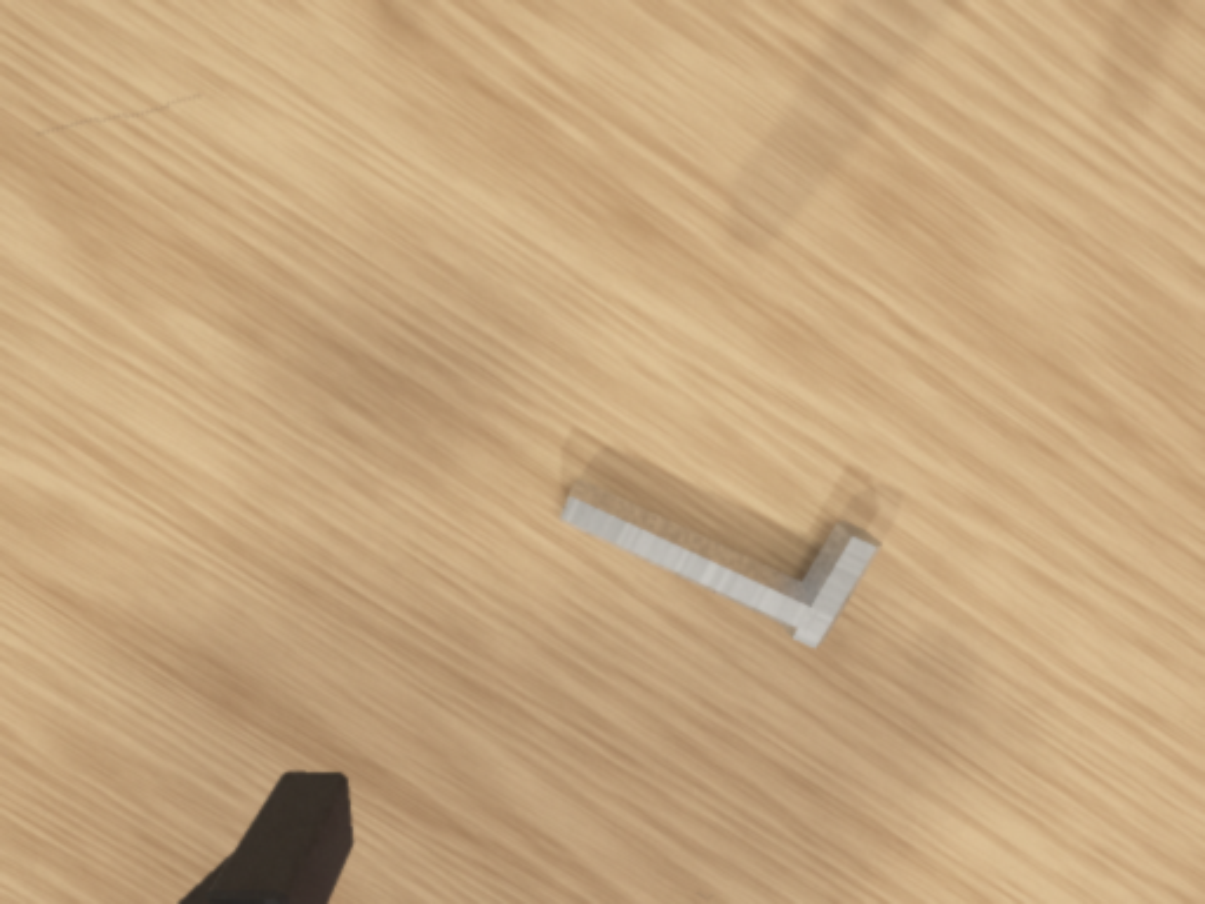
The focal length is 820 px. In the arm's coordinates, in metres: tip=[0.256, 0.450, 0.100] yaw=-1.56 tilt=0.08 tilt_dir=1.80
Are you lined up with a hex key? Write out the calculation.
Hex key: pixel (728, 566)
Spot straight below the gripper: (753, 598)
Gap right in the picture: about -0.004 m
Gap up in the picture: about 0.005 m
Picture right, in the arm's axes = (cos(yaw), sin(yaw)) = (cos(-1.56), sin(-1.56)) = (0.011, -1.000)
Picture up, in the arm's axes = (-sin(yaw), cos(yaw)) = (1.000, 0.011)
Move = gap right * picture right + gap up * picture up = -0.004 * (0.011, -1.000) + 0.005 * (1.000, 0.011) = (0.005, 0.004) m
Target = tip + move = (0.256, 0.450) + (0.005, 0.004) = (0.261, 0.454) m
Length of the move = sqrt(0.005^2 + 0.004^2) = 0.006 m
Lined up (within 0.02 m)? 0.006 < 0.02, so yes
